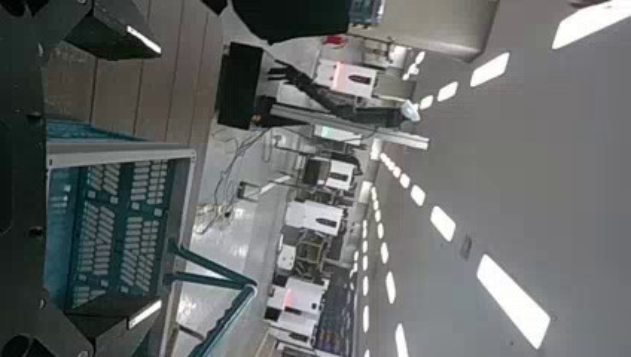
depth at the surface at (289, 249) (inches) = 255
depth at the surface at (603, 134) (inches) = 89
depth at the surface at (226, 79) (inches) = 86
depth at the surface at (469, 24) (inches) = 186
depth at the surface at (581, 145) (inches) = 96
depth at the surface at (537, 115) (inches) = 122
